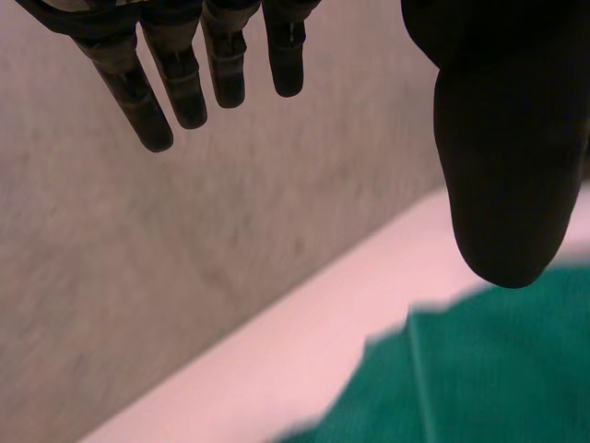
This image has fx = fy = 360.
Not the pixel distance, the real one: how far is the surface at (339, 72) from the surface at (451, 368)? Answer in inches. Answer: 28.0 inches.
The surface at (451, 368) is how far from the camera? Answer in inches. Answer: 12.3 inches.
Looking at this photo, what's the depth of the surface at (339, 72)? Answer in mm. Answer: 836 millimetres.
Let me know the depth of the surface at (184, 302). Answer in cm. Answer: 62.0 centimetres.
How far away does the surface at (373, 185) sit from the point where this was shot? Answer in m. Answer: 0.859 metres.
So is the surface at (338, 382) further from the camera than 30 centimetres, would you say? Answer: Yep.
